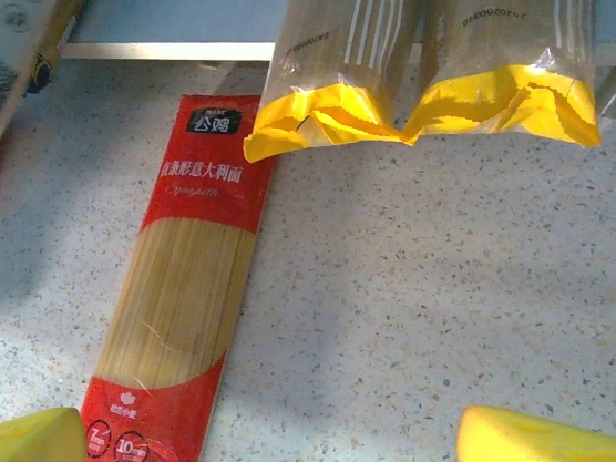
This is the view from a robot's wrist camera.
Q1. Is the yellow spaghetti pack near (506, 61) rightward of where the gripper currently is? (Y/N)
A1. Y

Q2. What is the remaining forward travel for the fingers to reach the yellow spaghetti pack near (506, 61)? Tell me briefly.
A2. Estimated 5.1 inches.

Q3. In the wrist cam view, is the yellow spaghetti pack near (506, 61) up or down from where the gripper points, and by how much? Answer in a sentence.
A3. The yellow spaghetti pack near (506, 61) is 2.8 inches up.

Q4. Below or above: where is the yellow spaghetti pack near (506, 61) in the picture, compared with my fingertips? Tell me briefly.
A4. The yellow spaghetti pack near (506, 61) appears above the fingertips in the picture.

